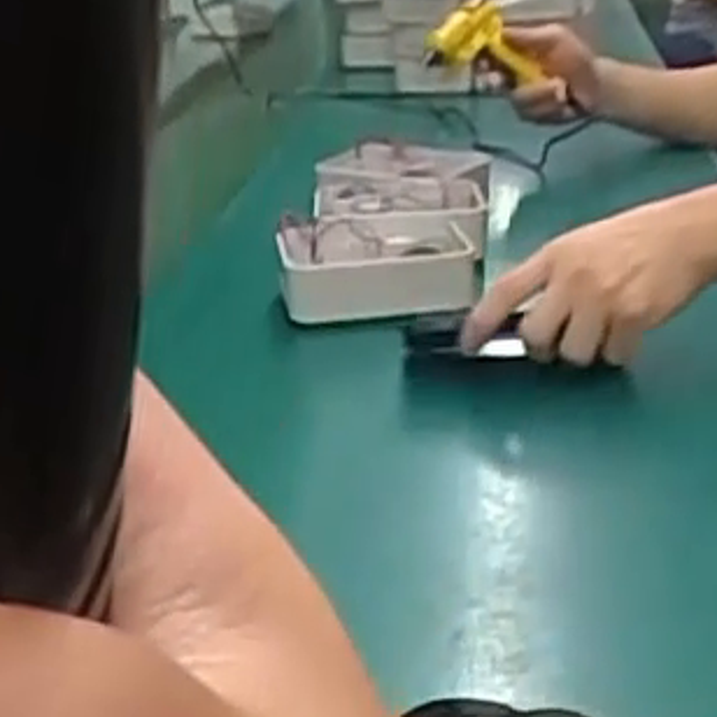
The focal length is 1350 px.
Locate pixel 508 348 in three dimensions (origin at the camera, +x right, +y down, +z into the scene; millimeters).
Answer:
(91, -6, 812)

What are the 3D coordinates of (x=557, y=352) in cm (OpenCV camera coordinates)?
(11.4, -0.3, 76.9)

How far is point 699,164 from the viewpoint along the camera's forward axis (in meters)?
1.323

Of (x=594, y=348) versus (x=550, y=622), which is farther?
(x=594, y=348)

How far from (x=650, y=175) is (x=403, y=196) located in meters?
0.386

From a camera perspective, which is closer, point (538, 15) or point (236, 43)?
point (538, 15)

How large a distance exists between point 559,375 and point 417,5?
842 mm

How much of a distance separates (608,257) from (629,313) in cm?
3.3

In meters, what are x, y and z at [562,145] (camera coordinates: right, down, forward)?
(0.184, -0.192, 1.222)

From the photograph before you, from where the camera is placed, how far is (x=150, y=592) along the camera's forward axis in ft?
0.369

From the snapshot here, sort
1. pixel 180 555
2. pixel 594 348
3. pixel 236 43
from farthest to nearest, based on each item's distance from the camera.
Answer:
pixel 236 43, pixel 594 348, pixel 180 555

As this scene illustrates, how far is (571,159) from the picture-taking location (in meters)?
1.232

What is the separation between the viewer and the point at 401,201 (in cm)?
100.1

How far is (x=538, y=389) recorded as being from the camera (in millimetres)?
758

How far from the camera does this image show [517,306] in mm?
763

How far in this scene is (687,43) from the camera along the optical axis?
101.58 inches

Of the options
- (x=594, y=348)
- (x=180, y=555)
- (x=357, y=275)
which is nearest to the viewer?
(x=180, y=555)

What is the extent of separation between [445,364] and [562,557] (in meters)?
0.225

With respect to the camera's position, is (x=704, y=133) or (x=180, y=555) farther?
(x=704, y=133)

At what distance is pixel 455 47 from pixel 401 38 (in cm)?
38.5

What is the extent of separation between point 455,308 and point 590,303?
14.5 centimetres

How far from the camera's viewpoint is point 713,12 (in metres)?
2.568

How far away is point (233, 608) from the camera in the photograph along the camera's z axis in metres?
0.115
